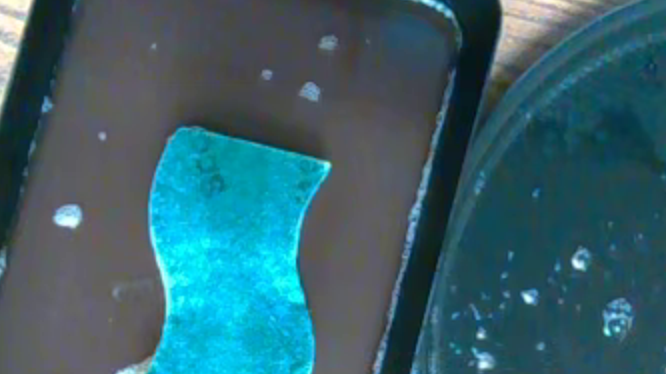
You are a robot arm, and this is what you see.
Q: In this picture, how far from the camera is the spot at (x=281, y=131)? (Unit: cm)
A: 29.9 centimetres
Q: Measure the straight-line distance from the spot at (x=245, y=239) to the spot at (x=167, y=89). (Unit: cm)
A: 7.6 centimetres
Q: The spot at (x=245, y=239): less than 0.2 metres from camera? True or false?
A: false
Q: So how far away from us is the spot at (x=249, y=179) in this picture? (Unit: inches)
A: 10.9 inches
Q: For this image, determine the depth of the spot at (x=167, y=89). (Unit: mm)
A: 291 millimetres
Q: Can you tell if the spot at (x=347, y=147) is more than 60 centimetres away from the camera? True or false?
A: false
